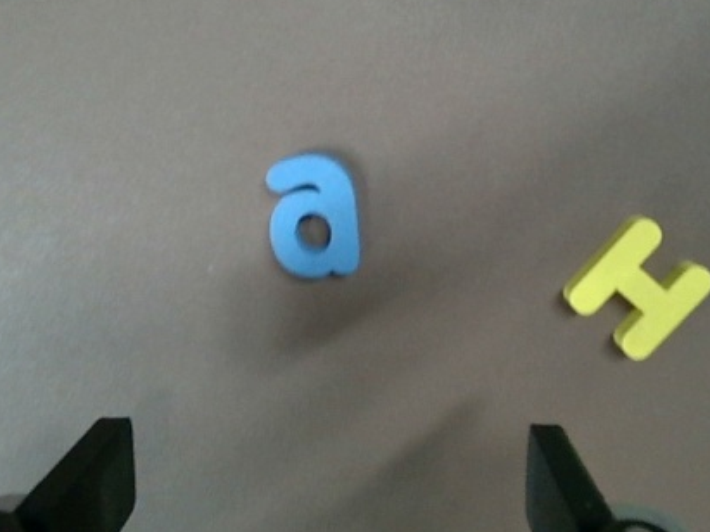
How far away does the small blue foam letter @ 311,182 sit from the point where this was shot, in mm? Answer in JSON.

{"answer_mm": 179}

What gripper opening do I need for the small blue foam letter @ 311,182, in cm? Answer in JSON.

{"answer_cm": 2.3}

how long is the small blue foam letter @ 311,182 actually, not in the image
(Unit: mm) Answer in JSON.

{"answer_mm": 34}

